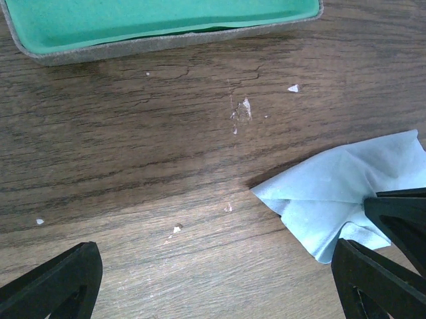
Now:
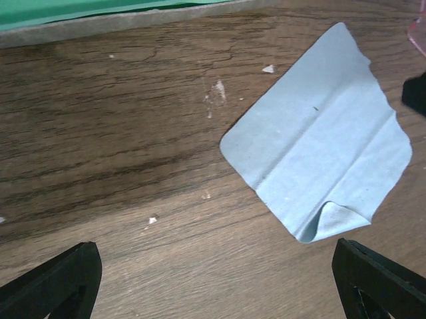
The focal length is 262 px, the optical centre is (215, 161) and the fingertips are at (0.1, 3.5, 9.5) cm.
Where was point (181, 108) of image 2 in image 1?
[209, 124]
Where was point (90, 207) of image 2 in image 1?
[120, 214]
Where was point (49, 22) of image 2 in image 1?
[97, 44]
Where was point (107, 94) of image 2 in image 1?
[142, 109]
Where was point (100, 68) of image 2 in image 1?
[137, 85]
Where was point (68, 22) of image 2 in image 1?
[113, 44]
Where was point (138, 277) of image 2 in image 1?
[160, 283]
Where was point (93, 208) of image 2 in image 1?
[123, 215]
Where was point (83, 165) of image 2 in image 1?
[116, 174]
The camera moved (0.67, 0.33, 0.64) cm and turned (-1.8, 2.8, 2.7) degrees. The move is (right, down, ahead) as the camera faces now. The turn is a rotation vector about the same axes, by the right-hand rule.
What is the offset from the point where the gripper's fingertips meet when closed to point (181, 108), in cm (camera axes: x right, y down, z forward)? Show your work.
In image 1: (209, 124)
Lens distortion: small
Without the rotation = (209, 124) rotated by (1.8, -2.8, -2.7) degrees = (194, 116)
Shift in x = 194 - 181 = 13 px
Pixels from centre = 194 - 215 = -21 px
Depth = (focal length × move right - pixels from centre × move ahead) / shift = (262 × 0.67 - (-21) × 0.64) / 13 = (175.54 - (-13.44)) / 13 = 188.98 / 13 = 14.5 cm
Right of the camera = (x - centre x) × depth / focal length = (181 - 215) × 14.5 / 262 = -1.9 cm
Down from the camera = (y - centre y) × depth / focal length = (108 - 161) × 14.5 / 262 = -2.9 cm
Offset = (right, down, depth) - fingertips = (-1.9, -2.9, 14.5) - (0.1, 3.5, 9.5) = (-2.0, -6.4, 5.0) cm
Between the fingers? no
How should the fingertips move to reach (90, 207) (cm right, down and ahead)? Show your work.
In image 1: (120, 214)
Lens distortion: small
Without the rotation = (120, 214) rotated by (1.8, -2.8, -2.7) degrees = (108, 211)
Shift in x = 108 - 90 = 18 px
Pixels from centre = 108 - 215 = -107 px
Depth = (focal length × move right - pixels from centre × move ahead) / shift = (262 × 0.67 - (-107) × 0.64) / 18 = (175.54 - (-68.48)) / 18 = 244.02 / 18 = 13.6 cm
Right of the camera = (x - centre x) × depth / focal length = (90 - 215) × 13.6 / 262 = -6.5 cm
Down from the camera = (y - centre y) × depth / focal length = (207 - 161) × 13.6 / 262 = 2.4 cm
Offset = (right, down, depth) - fingertips = (-6.5, 2.4, 13.6) - (0.1, 3.5, 9.5) = (-6.6, -1.1, 4.1) cm
Between the fingers? no
